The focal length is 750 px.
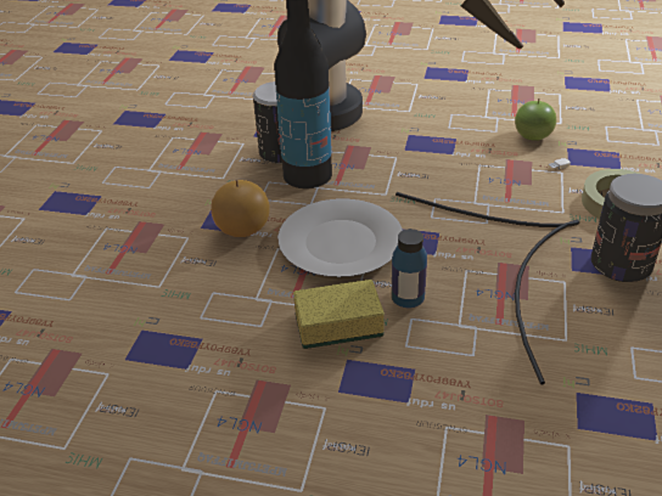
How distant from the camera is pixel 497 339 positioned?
0.884m

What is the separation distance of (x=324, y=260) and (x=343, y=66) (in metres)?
0.398

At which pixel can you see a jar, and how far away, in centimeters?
(632, 227), 89.6 centimeters

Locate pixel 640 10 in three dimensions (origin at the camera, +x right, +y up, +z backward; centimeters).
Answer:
(66.5, 51.0, -161.8)

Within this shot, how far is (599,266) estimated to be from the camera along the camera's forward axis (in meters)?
0.959

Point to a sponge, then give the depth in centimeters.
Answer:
[338,314], 87.1 centimeters

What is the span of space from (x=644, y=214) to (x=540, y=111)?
34.9cm

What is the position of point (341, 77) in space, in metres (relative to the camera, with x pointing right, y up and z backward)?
(0.017, 0.282, -1.243)

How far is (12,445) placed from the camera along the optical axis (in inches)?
31.06

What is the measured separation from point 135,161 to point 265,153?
0.702 feet

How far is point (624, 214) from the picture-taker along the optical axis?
2.934ft

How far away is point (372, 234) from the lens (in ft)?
3.413

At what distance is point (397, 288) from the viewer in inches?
36.15

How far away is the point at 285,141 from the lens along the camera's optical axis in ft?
3.607

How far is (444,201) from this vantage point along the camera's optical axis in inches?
43.36

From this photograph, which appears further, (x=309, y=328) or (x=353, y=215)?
(x=353, y=215)

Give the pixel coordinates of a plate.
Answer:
(340,237)

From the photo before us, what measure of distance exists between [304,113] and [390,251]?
23.2cm
